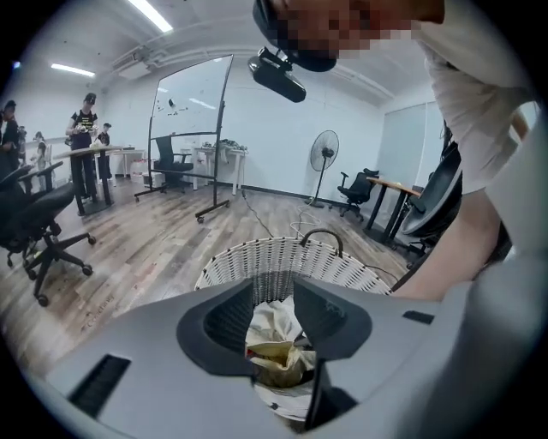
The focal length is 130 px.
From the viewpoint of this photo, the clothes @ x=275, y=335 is 34 cm away.
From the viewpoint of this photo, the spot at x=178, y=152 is 216 cm away.
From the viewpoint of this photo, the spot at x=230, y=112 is 210 cm away.
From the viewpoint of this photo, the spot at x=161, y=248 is 71 cm away.
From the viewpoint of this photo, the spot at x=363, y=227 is 180 cm away.
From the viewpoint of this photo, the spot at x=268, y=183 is 268 cm away.
